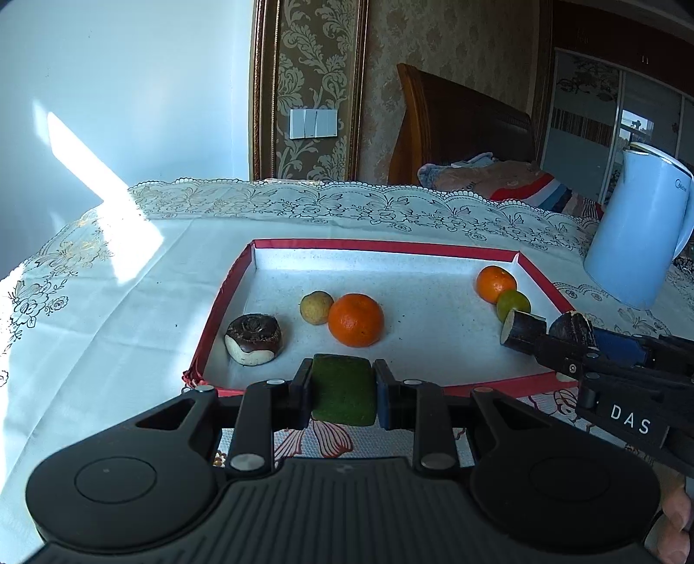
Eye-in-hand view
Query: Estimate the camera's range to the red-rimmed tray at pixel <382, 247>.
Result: 343mm
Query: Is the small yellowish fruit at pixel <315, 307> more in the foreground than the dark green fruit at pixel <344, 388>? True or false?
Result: false
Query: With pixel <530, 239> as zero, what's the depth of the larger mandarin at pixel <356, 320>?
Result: -249mm
